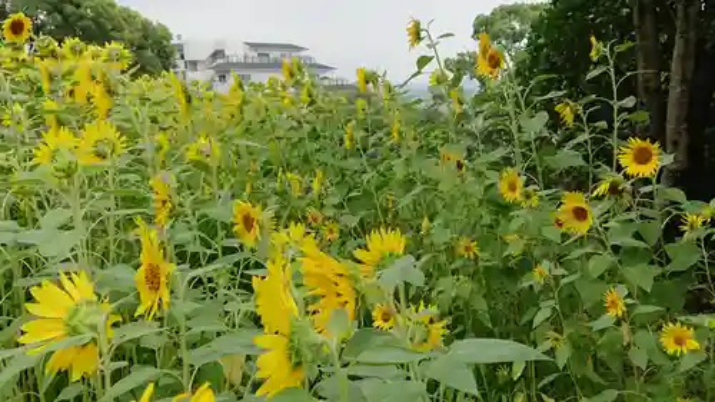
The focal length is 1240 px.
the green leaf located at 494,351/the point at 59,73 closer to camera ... The green leaf located at 494,351.
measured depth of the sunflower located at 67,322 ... 7.7 ft.
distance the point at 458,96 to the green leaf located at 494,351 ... 3.7 ft.
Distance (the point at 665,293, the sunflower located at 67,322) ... 4.8 ft.
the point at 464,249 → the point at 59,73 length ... 3.7 ft.
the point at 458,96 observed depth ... 10.7 ft.
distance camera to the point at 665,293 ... 9.8 ft.
